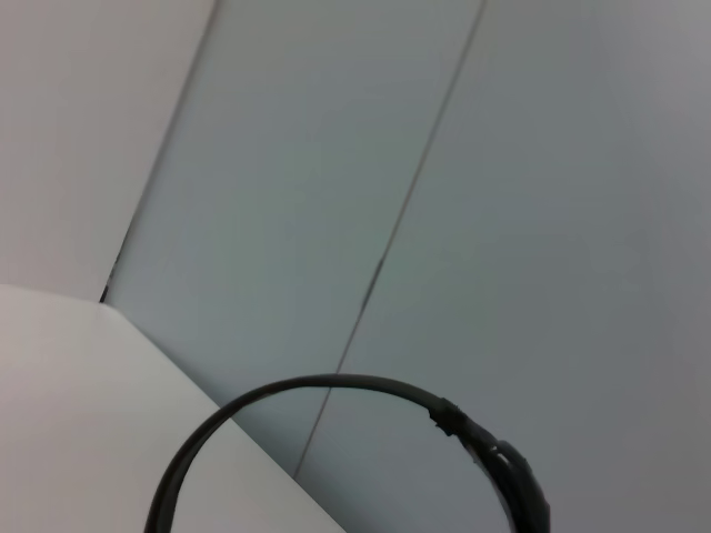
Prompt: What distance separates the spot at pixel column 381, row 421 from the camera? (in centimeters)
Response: 54.1cm

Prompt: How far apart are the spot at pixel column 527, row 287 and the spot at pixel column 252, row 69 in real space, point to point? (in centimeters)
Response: 42.0cm

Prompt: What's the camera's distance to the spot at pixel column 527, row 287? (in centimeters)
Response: 47.4cm

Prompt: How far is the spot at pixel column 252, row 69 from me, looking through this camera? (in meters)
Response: 0.736m

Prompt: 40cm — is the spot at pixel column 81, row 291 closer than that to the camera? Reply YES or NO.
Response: NO

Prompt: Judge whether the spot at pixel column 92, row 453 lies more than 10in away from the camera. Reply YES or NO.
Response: YES

